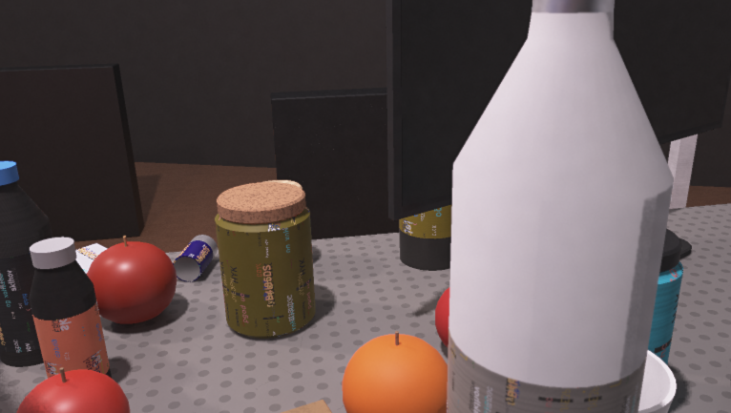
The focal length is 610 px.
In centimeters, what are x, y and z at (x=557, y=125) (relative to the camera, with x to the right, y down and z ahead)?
(7.0, -2.9, 21.8)

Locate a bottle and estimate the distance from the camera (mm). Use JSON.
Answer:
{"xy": [8, 259], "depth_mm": 503}

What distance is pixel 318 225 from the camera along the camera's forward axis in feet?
7.30

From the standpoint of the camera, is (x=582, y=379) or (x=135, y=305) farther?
(x=135, y=305)

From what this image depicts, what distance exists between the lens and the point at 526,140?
0.730ft

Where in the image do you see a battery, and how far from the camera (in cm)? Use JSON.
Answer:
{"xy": [195, 258], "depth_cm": 67.6}

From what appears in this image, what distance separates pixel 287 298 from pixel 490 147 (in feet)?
1.18

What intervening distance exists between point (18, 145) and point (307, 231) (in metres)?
2.49

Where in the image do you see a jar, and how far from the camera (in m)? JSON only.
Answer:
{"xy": [265, 258], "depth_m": 0.535}

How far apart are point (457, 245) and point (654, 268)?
0.08 meters

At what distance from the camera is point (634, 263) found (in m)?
0.22

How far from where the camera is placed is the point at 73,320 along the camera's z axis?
0.46 meters

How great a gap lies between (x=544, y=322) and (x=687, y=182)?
1522 mm

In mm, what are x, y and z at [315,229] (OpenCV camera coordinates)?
(-183, 84, 2227)

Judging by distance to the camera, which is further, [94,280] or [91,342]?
[94,280]

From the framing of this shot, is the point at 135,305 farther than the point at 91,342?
Yes

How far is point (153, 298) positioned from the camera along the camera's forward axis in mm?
574

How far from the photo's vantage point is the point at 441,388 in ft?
1.33

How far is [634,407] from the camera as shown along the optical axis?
257mm

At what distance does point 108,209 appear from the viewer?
2.74 metres
